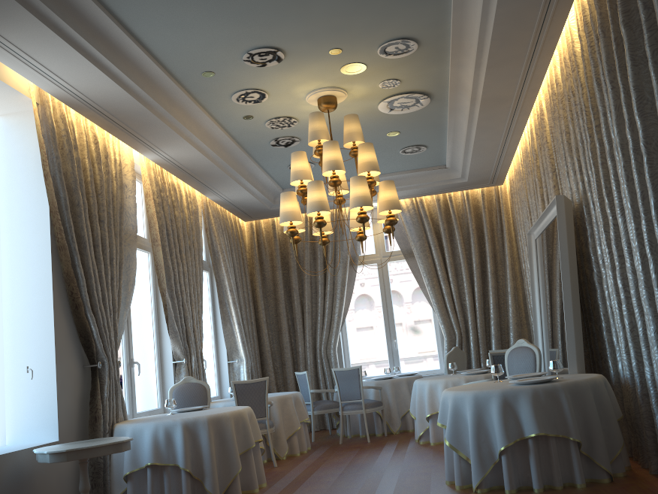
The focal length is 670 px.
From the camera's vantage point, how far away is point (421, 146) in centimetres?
1028

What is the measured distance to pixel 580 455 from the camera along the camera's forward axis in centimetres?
552

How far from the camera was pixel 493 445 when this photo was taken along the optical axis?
560cm

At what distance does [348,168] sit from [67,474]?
256 inches

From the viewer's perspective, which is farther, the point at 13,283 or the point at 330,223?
the point at 330,223

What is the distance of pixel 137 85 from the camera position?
6670 mm

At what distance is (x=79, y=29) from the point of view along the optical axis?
221 inches

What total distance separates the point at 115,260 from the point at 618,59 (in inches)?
213

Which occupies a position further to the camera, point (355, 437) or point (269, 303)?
point (269, 303)

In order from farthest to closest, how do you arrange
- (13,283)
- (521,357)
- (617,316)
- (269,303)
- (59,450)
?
(269,303)
(521,357)
(13,283)
(617,316)
(59,450)

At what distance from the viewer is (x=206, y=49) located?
256 inches

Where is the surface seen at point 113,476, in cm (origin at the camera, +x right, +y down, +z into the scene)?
(-211, 224, 653)

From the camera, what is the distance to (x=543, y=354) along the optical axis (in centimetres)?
858

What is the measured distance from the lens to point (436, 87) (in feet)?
26.4

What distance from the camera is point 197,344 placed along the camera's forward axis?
9.41 meters

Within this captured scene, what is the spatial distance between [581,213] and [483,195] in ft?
17.6

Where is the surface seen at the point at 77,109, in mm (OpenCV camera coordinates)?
(-2601, -1423, 6932)

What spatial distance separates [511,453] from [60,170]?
4987 millimetres

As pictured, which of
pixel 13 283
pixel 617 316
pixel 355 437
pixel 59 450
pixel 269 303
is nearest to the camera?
pixel 59 450

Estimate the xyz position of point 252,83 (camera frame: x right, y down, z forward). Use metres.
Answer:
(-0.85, -1.81, 7.37)

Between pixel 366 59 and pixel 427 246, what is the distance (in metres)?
5.75

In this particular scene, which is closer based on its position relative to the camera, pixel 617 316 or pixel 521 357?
pixel 617 316

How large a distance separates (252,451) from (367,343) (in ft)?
40.1
